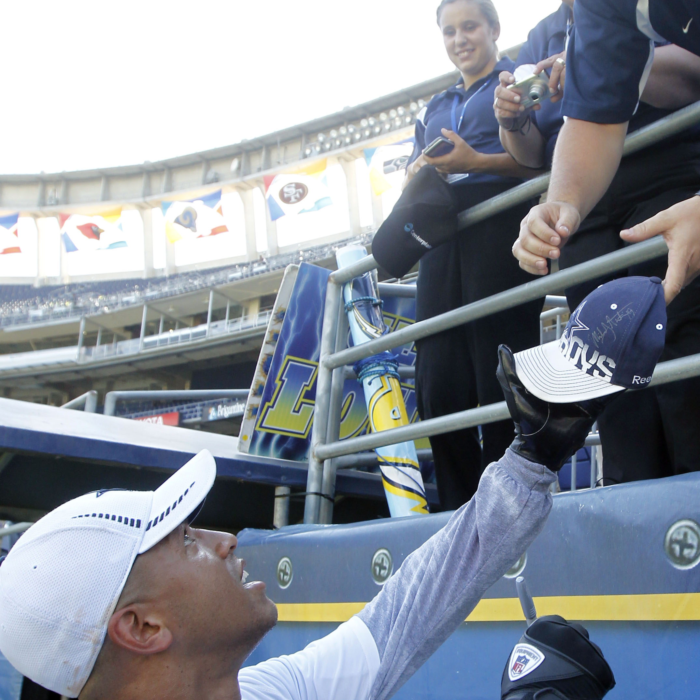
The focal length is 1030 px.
<question>How far into the scene is the man in black cap at (634,191), counting from the camera?</question>
<answer>Measured from the camera, the man in black cap at (634,191) is 2.20 m away.</answer>
<question>Compute the depth of the navy dallas cowboys cap at (601,345) in camera coordinates.</question>
<answer>The navy dallas cowboys cap at (601,345) is at a depth of 1.34 m.</answer>
<question>What distance separates the smiling woman at (474,249) from the man in black cap at (634,191)?</question>
<answer>Between the smiling woman at (474,249) and the man in black cap at (634,191), the distance is 0.48 m.</answer>
